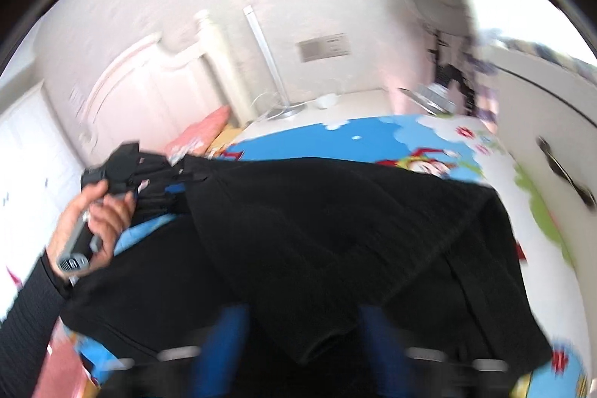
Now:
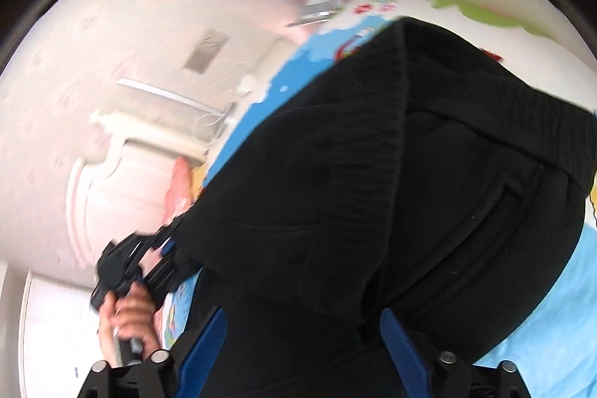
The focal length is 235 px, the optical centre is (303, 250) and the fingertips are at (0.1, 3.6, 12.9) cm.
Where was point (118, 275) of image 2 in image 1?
[123, 175]
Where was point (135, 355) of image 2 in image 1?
[89, 252]
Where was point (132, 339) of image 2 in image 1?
[95, 236]
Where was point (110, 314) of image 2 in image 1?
[93, 199]
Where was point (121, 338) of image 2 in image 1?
[88, 227]
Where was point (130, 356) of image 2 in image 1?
[85, 249]
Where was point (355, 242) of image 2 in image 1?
[335, 301]
